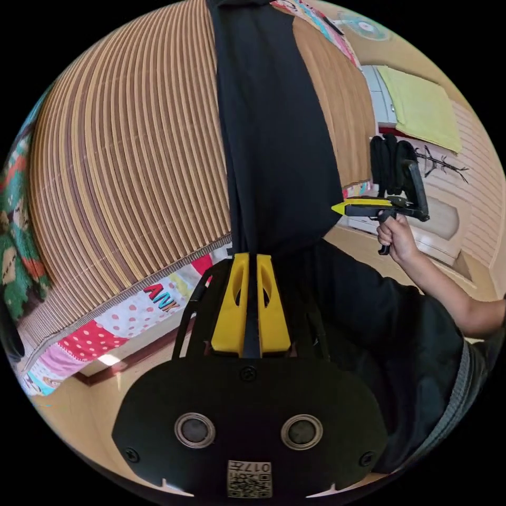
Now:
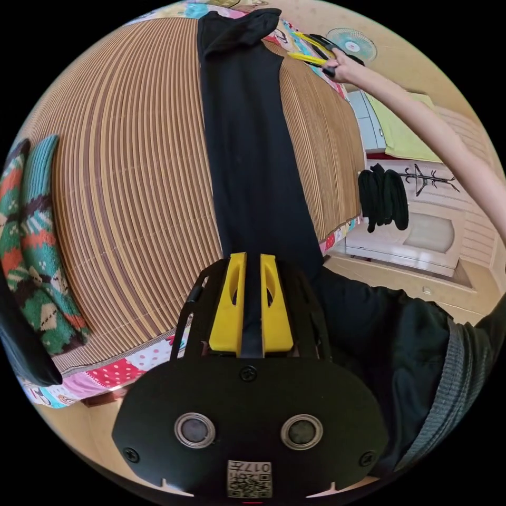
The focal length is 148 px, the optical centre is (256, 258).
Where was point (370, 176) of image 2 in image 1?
[382, 143]
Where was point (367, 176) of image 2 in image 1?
[379, 142]
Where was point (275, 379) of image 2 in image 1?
on the gripper
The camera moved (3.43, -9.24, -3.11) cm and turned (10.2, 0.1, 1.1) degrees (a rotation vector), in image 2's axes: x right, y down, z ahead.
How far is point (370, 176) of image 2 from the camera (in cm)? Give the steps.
In image 1: (382, 143)
Lens distortion: too large to triangulate
Estimated depth ~ 66.6 cm
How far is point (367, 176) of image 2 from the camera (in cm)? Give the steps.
In image 1: (379, 142)
Lens distortion: too large to triangulate
Estimated depth ~ 68.3 cm
